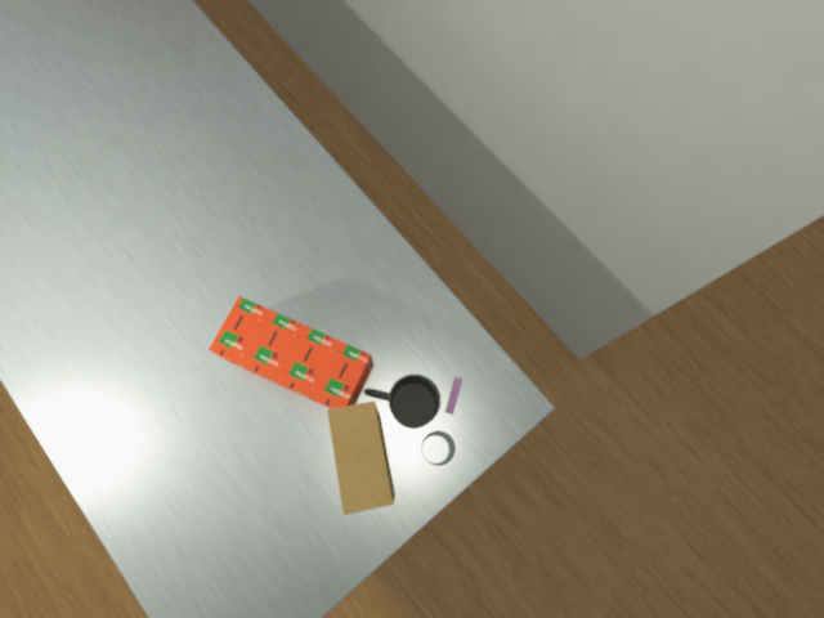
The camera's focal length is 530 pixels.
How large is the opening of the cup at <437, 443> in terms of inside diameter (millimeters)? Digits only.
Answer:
50
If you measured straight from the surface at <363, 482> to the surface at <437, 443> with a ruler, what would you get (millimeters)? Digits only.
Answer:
233
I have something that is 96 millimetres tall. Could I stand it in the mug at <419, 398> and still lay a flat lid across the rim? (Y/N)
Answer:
N.
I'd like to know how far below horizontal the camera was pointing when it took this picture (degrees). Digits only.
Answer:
74
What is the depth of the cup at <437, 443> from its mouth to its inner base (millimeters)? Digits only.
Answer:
69
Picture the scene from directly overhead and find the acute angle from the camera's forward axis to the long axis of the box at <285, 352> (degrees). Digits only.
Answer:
69
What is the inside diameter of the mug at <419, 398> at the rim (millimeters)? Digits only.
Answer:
73
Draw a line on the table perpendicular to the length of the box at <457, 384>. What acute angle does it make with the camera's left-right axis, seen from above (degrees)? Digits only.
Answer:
14
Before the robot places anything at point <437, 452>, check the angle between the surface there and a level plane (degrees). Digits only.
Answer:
1
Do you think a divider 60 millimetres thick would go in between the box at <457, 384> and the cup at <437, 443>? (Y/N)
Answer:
N.
